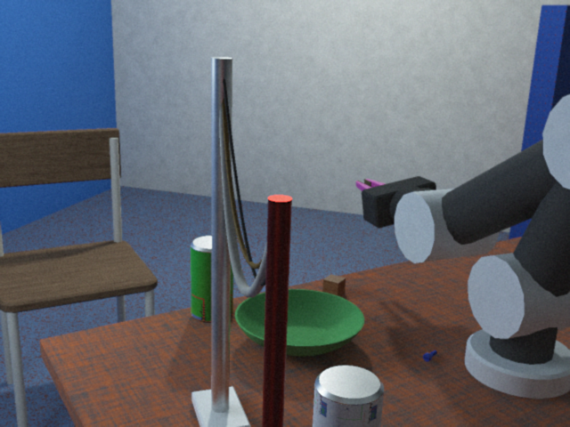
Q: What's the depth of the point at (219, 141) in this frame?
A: ~0.655 m
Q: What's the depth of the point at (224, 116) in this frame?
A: ~0.643 m
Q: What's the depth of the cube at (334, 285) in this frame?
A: ~1.096 m
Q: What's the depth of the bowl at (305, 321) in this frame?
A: ~1.001 m
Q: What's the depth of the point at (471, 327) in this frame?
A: ~1.011 m
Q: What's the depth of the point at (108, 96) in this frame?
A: ~4.484 m
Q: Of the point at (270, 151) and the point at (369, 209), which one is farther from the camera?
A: The point at (270, 151)
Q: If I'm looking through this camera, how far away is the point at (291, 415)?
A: ~0.771 m
